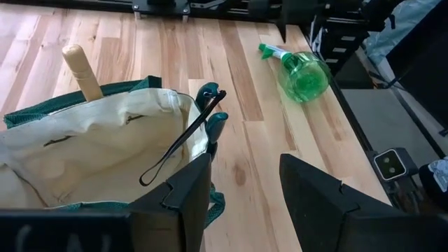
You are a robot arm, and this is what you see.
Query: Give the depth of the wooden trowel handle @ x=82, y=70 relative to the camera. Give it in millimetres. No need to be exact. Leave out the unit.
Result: 201
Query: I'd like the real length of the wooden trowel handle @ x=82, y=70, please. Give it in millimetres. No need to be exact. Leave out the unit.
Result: 56
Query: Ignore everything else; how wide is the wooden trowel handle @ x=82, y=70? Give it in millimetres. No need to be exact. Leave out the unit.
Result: 17
